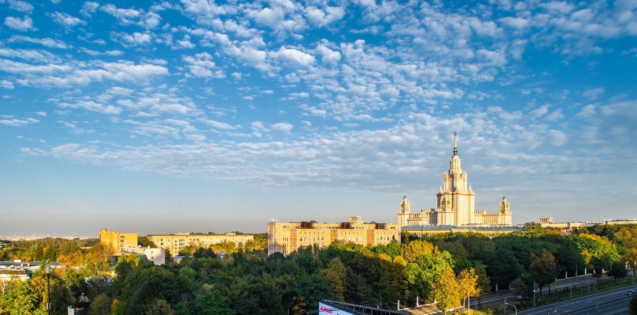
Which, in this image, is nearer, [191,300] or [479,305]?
[191,300]

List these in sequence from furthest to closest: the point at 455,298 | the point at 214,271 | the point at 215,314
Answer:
the point at 214,271, the point at 455,298, the point at 215,314

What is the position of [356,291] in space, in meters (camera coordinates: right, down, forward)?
(5.70, 20.58, 69.59)

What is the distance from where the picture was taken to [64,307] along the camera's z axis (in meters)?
65.2

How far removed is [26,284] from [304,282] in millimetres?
41377

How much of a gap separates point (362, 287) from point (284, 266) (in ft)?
44.5

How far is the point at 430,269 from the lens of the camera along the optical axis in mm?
78702

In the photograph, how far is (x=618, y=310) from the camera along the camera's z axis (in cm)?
7144

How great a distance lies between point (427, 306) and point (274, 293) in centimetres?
3178

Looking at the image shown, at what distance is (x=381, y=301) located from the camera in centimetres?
7168

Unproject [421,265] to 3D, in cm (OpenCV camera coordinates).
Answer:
(1784, 1895, 7981)

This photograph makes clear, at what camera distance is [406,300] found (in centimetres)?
7936

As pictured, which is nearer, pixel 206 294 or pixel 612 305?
pixel 206 294

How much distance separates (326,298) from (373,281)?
13582mm

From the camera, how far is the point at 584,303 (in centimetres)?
7791

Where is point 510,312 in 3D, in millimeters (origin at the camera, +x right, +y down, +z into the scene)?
(30381, 24545, 72544)

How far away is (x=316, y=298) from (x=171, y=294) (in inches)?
757

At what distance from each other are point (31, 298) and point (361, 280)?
161 ft

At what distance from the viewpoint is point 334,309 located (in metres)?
46.9

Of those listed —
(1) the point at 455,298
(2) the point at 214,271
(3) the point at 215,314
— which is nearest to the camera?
(3) the point at 215,314

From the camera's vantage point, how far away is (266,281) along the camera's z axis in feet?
203

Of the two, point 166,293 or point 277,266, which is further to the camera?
point 277,266

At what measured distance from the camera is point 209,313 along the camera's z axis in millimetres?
54902
